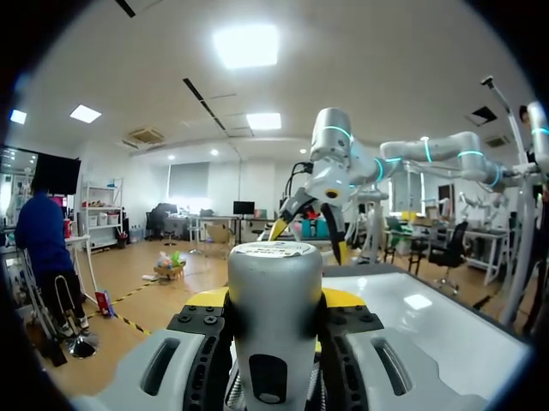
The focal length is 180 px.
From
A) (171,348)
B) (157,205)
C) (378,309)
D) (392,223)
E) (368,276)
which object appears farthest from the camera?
(157,205)

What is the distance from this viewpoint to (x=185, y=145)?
12.401 feet

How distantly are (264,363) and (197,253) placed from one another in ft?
13.26

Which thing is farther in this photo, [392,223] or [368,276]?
[392,223]

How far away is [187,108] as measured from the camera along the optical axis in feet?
7.70

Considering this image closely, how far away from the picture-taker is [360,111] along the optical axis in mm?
2485

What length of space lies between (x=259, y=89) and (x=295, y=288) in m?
2.68

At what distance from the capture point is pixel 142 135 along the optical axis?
2.94 metres

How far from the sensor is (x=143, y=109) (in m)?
2.00

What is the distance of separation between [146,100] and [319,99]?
105.61 inches

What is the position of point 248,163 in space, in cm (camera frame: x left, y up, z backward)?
(88.3, 141.2, -505.0)

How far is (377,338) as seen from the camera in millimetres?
50

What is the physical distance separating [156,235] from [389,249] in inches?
223.05

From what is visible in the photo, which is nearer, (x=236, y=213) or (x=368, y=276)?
(x=368, y=276)

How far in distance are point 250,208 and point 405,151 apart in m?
4.33

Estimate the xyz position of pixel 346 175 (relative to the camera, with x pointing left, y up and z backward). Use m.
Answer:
(-0.137, 0.074, -0.349)

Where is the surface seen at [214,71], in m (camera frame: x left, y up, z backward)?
(0.776, 1.705, -1.603)

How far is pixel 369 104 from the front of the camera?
7.318ft

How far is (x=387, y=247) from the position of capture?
233.2cm

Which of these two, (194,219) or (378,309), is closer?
(378,309)

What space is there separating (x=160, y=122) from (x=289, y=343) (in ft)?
12.43

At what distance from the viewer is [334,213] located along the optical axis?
372 mm

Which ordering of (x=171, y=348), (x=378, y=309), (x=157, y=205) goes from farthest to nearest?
1. (x=157, y=205)
2. (x=378, y=309)
3. (x=171, y=348)
